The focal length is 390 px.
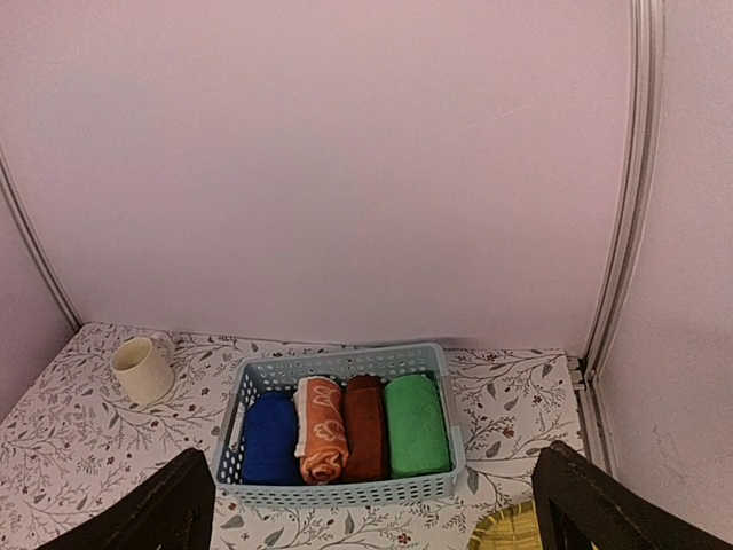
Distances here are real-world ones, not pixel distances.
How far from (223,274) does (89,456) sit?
41.3 cm

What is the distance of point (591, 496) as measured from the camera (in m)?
0.066

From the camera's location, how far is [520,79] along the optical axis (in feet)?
1.277

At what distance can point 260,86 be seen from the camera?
0.455 m

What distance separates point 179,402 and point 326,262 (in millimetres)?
359

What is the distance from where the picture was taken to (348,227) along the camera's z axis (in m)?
0.548

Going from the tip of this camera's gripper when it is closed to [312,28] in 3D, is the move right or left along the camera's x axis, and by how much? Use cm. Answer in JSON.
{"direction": "left", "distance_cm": 6.9}

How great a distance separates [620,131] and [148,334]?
0.945 m

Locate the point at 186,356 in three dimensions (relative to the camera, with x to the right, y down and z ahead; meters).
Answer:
(-0.358, 0.166, 0.699)

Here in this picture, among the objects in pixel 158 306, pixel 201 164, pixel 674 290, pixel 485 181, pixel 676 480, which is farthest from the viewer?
pixel 158 306

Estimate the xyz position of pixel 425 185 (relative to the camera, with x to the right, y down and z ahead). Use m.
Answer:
(0.073, -0.112, 0.490)

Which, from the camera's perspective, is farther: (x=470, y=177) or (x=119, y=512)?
(x=470, y=177)

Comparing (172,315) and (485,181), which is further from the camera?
(172,315)

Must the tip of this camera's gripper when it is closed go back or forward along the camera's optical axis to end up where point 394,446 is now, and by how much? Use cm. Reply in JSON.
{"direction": "forward", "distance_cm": 34.2}

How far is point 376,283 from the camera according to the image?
59.3 centimetres

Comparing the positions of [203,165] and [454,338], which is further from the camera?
[454,338]

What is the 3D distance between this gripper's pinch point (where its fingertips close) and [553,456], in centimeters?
4.8

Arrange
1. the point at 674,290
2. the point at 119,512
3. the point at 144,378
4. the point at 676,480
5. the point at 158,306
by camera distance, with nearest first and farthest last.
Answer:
the point at 119,512 → the point at 676,480 → the point at 674,290 → the point at 144,378 → the point at 158,306

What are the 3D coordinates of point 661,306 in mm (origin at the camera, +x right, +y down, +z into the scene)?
(345, 40, 370)

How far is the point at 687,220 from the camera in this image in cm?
30.6

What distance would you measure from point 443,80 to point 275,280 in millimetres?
400

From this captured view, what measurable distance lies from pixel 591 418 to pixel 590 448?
0.214ft

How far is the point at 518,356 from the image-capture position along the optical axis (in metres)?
0.593

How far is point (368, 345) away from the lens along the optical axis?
26.42 inches

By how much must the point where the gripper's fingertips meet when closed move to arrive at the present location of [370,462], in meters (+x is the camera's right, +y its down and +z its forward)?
(0.001, 0.169, 0.327)

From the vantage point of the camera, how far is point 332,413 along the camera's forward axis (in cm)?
48.1

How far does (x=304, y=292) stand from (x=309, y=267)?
53 millimetres
